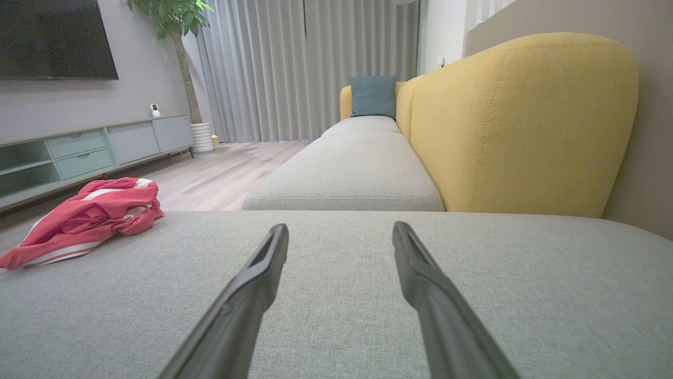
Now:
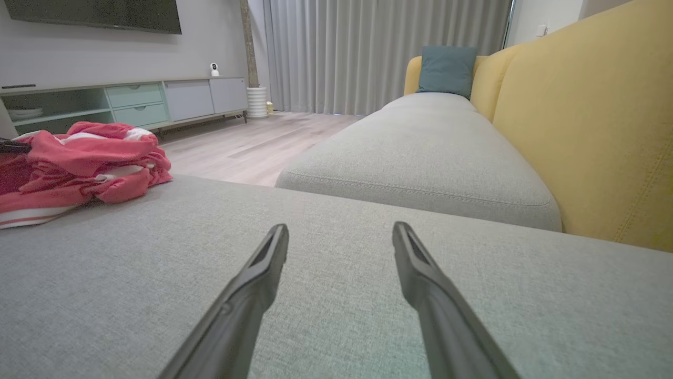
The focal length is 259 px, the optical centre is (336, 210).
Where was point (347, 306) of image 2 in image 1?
[300, 255]
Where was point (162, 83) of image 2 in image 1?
[104, 129]
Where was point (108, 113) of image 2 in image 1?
[50, 165]
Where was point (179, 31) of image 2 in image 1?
[115, 77]
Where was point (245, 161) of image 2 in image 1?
[200, 196]
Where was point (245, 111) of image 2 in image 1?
[190, 147]
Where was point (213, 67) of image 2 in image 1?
[154, 108]
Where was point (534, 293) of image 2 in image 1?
[389, 237]
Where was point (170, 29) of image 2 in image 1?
[106, 76]
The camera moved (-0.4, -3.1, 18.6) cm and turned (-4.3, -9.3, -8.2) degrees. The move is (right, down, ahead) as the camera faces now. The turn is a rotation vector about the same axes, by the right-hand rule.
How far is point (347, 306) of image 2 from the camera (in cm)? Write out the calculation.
Same point in image 1: (300, 255)
Lens distortion: small
Without the rotation = (300, 255) rotated by (4.3, 9.3, 8.2) degrees = (338, 232)
Disparity in y = 232 - 306 = -74 px
Pixels from centre = 232 - 210 = 22 px
Depth = (focal length · move down - pixels from centre · move ahead) / disparity = (259 · (-3.1) - 22 · 18.6) / (-74) = (-802.9 - 409.2) / (-74) = -1212.1 / (-74) = 16.4 cm
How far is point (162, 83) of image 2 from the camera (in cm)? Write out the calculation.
Same point in image 1: (104, 129)
Lens distortion: too large to triangulate
Depth ≈ 204.1 cm
